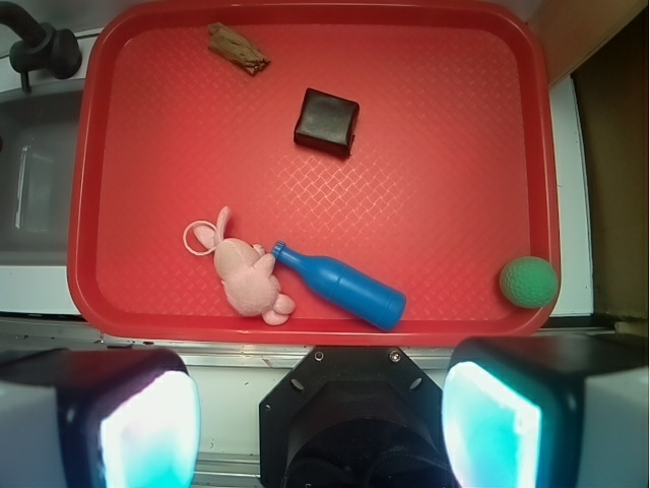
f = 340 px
Give the pixel coordinates of a pink plush bunny. If it isn't there, say 'null'. -> column 245, row 272
How far away does the black block sit from the point where this was shot in cm? Round it. If it isn't there, say 'null'. -> Depth: 28 centimetres.
the blue bowling pin further than 10 centimetres from cam
If it isn't there, say 'null'. -> yep
How far away from the viewer does the spot at pixel column 92, row 292 sit in cm? Round it. -> Estimated at 29 centimetres.
How far away does the spot at pixel column 220, row 411 sit from the point where this was shot in cm? Round it. -> Looks like 29 centimetres.
Give the pixel coordinates of the red tray. If it isn't there, say 'null'. -> column 458, row 182
